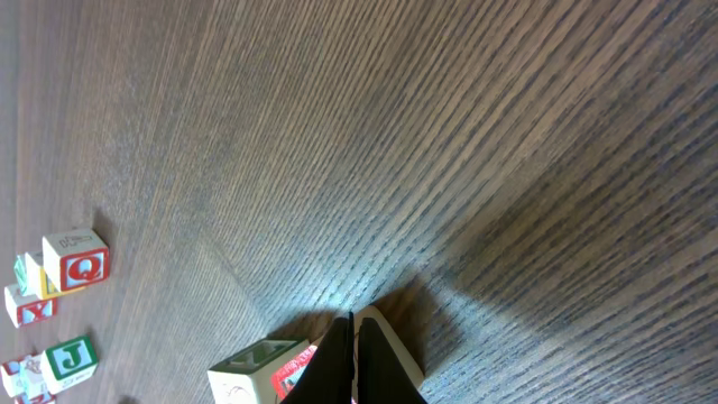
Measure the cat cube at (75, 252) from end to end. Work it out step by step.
True size ≈ 3.9 cm
Opposite edges: (71, 232), (82, 287)
Size in the image = √((82 - 71)² + (287 - 232)²) = 56 px
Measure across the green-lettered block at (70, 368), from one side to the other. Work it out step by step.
True size ≈ 3.5 cm
Opposite edges: (60, 344), (77, 383)
Size in the image = √((77 - 60)² + (383 - 344)²) = 43 px
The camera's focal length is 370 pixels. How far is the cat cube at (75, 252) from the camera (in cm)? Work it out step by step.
Depth = focal length · true size / size in the image = 370 · 3.9 / 56 = 25.8 cm
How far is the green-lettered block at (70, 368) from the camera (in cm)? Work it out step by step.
Depth = focal length · true size / size in the image = 370 · 3.5 / 43 = 30.1 cm
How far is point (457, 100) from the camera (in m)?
0.10
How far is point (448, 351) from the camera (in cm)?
11.2
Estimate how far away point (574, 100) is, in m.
0.08
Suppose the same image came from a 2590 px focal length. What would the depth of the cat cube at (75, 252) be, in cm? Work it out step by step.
Depth = focal length · true size / size in the image = 2590 · 3.9 / 56 = 180.4 cm
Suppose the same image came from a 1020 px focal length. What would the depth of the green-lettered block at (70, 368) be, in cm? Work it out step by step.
Depth = focal length · true size / size in the image = 1020 · 3.5 / 43 = 83.0 cm
